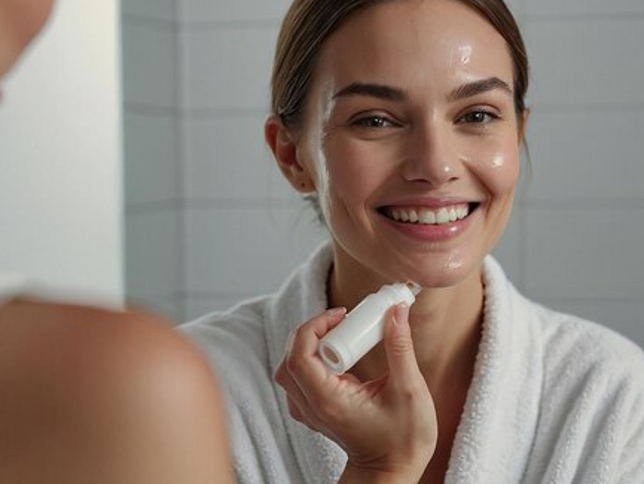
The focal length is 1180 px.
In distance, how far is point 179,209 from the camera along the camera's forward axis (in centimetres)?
159

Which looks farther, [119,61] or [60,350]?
[119,61]

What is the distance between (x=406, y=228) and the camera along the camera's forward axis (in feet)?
3.30

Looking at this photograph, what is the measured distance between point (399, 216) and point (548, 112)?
1.75 ft

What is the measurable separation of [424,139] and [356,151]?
0.06m

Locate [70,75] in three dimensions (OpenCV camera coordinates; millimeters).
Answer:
(-354, -235, 1671)

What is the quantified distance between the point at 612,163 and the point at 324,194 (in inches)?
22.1

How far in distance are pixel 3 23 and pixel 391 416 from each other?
0.57 meters

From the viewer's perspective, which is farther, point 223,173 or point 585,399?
point 223,173

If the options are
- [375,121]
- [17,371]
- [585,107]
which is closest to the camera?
[17,371]

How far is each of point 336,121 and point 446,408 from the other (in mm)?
303

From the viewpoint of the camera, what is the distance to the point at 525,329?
116cm

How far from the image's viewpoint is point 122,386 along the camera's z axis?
286 mm

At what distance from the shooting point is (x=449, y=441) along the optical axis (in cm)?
112

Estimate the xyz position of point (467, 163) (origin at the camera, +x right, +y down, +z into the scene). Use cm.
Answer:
(12, -7, 100)

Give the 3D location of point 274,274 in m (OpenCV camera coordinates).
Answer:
(-0.06, 0.04, 1.53)

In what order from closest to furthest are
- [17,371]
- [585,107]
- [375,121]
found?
1. [17,371]
2. [375,121]
3. [585,107]

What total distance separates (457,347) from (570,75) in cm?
49

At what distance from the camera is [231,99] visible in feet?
5.06

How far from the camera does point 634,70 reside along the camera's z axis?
4.86 feet

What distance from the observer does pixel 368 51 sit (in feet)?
3.32

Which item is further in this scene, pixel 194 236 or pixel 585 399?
pixel 194 236

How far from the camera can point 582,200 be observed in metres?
1.50
